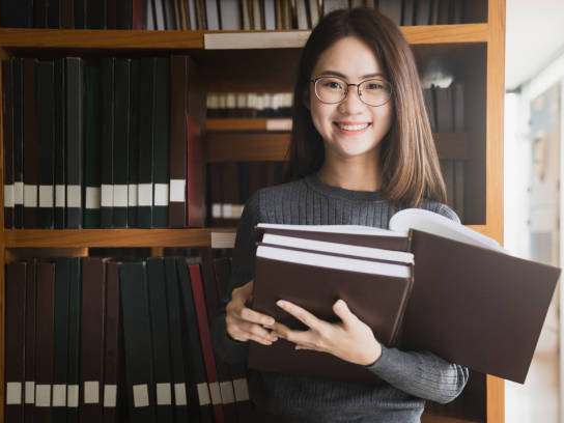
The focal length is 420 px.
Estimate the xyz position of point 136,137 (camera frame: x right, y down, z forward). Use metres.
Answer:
(-0.38, -0.19, 1.08)

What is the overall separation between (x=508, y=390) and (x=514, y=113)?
4168mm

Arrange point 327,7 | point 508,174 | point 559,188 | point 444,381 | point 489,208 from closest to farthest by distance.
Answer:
point 444,381, point 489,208, point 327,7, point 559,188, point 508,174

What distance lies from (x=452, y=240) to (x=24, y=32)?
1.13m

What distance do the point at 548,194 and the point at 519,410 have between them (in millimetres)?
2597

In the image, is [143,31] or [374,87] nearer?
[374,87]

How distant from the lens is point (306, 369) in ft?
2.68

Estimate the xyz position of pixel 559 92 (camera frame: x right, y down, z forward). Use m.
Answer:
(2.04, -0.87, 3.09)

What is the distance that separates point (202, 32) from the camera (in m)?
1.07

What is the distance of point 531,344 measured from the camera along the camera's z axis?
26.4 inches

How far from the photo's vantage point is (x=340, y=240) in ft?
2.04

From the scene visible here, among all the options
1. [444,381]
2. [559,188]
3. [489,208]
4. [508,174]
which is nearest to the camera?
[444,381]

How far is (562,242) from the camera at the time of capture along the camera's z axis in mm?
2788

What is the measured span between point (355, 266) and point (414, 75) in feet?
1.68

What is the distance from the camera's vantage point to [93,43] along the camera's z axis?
1075 millimetres

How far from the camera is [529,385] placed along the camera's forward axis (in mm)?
3126

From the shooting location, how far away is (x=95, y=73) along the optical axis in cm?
109

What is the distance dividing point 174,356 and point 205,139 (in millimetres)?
651

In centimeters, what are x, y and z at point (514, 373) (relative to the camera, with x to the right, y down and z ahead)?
(38, 27, 69)

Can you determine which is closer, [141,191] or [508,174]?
[141,191]

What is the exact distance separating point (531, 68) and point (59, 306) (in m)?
5.77

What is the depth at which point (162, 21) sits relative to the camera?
128 centimetres

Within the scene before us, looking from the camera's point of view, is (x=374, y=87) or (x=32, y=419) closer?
(x=374, y=87)
